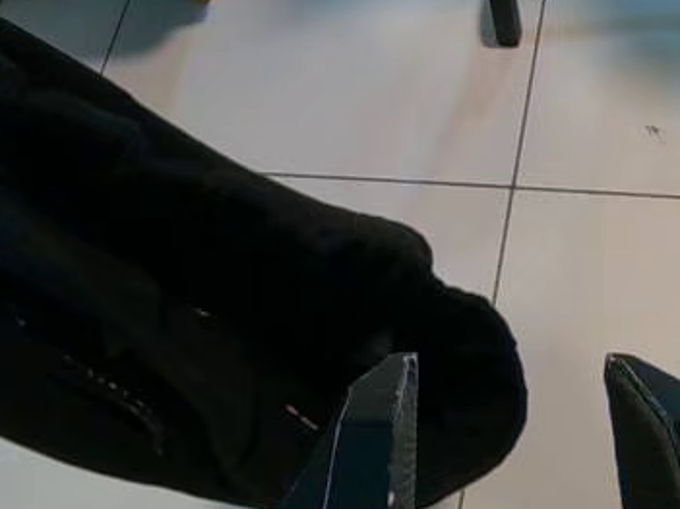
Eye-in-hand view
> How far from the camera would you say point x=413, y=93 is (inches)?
36.1 in
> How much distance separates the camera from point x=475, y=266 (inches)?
32.2 in
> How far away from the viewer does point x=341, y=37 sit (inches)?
38.7 in
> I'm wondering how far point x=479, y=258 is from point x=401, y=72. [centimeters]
25.9 cm
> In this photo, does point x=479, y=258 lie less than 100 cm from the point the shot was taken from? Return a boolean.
true
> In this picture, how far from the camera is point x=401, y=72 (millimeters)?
934 mm
